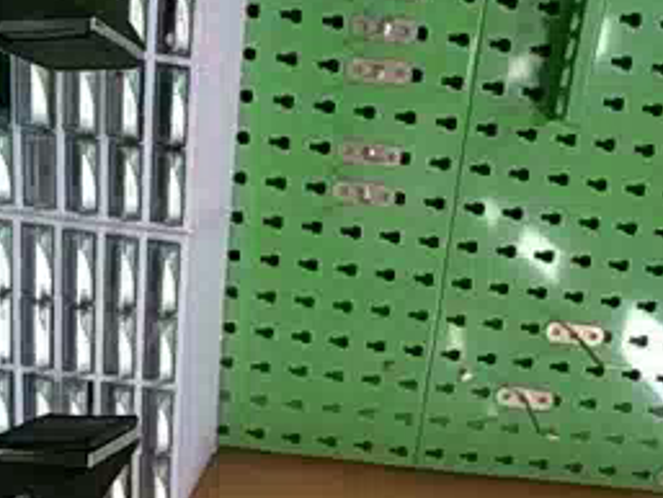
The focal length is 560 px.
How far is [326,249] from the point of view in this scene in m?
0.659

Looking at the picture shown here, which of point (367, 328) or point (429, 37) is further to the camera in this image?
point (367, 328)

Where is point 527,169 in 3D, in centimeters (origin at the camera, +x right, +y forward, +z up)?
(22.0, 60.3, 9.0)

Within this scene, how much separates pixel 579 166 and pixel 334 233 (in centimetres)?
28.8

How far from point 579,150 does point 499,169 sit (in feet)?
0.297

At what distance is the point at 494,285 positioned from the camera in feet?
2.157

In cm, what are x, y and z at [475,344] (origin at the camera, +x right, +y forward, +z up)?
(17.8, 67.0, -11.7)

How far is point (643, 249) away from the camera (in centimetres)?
61.3

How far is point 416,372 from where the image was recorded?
0.689 meters

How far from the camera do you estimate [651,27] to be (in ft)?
1.809

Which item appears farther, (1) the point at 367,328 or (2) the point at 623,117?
(1) the point at 367,328

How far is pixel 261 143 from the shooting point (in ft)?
2.072

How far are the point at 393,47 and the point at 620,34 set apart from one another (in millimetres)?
242

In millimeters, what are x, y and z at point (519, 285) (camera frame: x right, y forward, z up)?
(224, 642, -43)

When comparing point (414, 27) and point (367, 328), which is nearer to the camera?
point (414, 27)

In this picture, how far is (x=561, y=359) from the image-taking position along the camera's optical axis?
2.172 ft

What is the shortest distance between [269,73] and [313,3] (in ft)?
0.284

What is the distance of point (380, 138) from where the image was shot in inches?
24.25

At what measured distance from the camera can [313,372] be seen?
27.62 inches

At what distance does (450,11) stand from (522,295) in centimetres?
33.1

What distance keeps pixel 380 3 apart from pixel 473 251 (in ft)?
0.963
